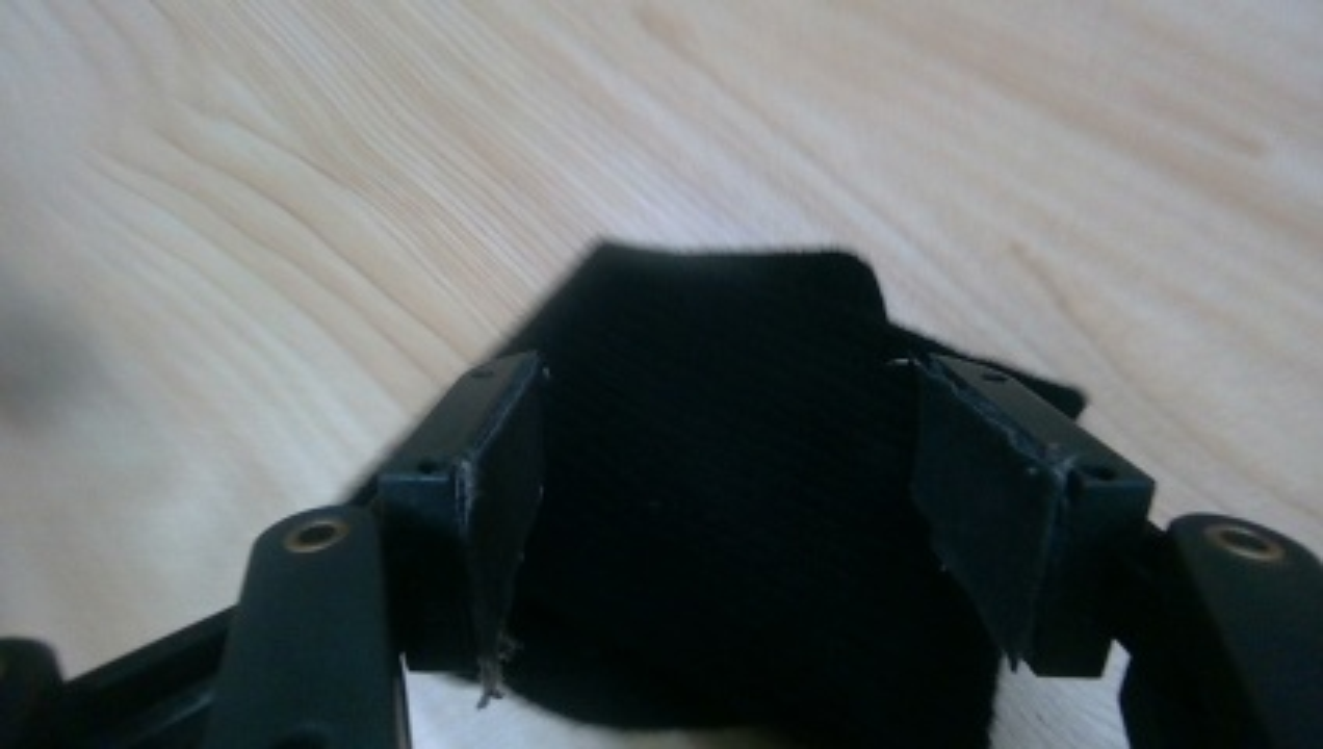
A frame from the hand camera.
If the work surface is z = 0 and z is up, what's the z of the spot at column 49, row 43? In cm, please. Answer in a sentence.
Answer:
It's 0 cm up.
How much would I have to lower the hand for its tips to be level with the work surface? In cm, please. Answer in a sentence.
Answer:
I'd estimate 2 cm.
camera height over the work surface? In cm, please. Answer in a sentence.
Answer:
The camera is at 13 cm.
